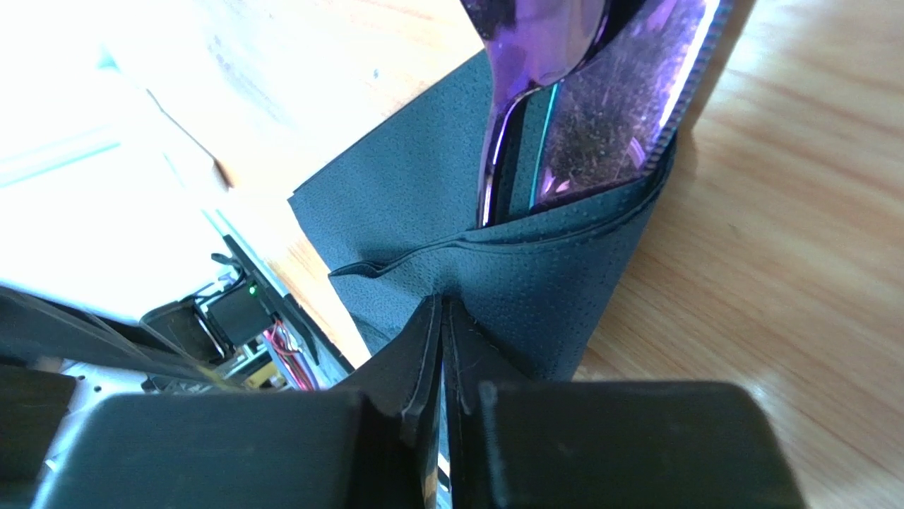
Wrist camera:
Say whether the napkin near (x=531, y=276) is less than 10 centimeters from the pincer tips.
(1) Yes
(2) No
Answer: (1)
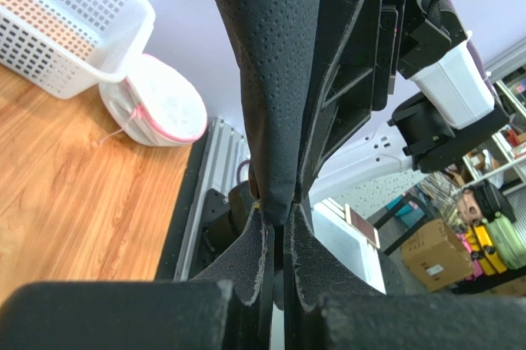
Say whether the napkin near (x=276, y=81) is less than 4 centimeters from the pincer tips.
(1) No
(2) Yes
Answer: (1)
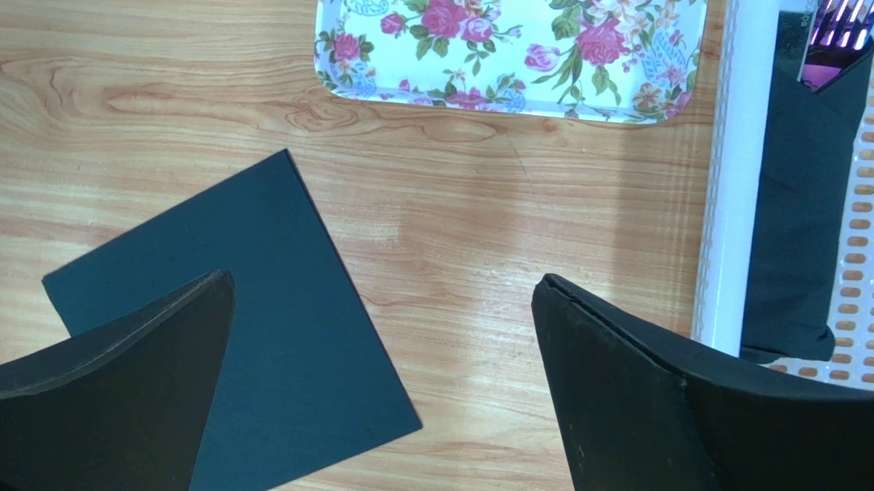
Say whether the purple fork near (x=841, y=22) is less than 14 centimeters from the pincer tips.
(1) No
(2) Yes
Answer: (1)
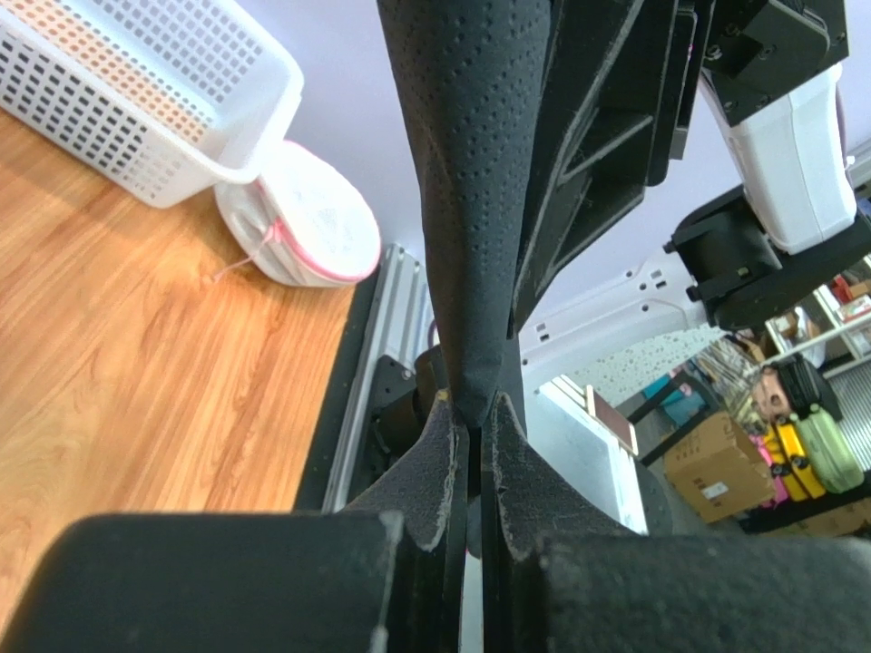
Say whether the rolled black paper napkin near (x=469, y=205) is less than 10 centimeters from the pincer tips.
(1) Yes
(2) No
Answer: (1)
